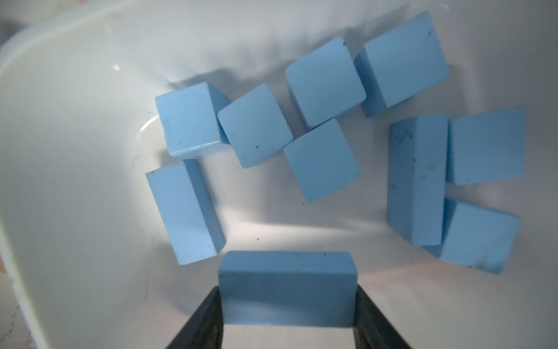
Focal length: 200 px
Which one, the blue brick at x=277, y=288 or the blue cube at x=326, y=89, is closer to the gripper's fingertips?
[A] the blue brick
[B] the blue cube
A
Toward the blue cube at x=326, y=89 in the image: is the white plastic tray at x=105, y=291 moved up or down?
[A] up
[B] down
A
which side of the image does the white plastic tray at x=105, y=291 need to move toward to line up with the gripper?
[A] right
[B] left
A
